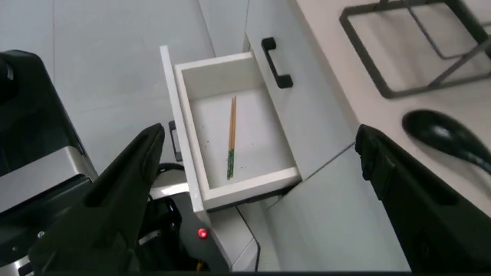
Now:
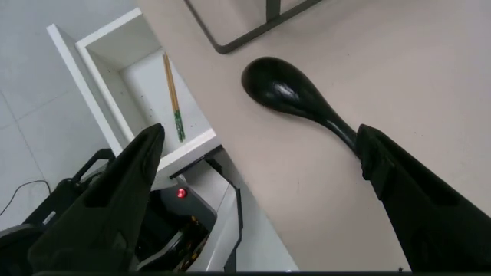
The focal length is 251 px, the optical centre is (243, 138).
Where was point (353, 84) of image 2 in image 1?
out of view
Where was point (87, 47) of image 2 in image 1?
[182, 71]
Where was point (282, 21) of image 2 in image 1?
[437, 88]
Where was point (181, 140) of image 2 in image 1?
[228, 178]
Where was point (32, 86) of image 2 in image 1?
[83, 91]
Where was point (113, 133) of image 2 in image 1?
[190, 147]
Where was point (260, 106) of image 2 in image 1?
[415, 147]
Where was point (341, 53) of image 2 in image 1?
[479, 125]
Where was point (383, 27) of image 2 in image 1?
out of view
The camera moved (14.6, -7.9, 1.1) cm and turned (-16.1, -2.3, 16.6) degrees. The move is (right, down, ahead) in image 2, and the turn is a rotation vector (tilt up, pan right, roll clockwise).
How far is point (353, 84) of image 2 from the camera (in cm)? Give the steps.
Match in image 1: out of view, so can't triangulate
Depth by eye ≈ 20.8 cm
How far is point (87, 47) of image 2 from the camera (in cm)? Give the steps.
Match in image 1: (182, 71)
Lens distortion: small
With the camera's turn undone = (182, 71) rotated by (16.1, 2.3, -16.6) degrees = (157, 12)
Disparity in x = 157 - 87 = 70 px
Pixels from centre = 157 - 243 = -86 px
Depth = (focal length * move right - pixels from centre * move ahead) / disparity = (251 * 14.6 - (-86) * 1.1) / 70 = (3664.6 - (-94.6)) / 70 = 3759.2 / 70 = 53.7 cm
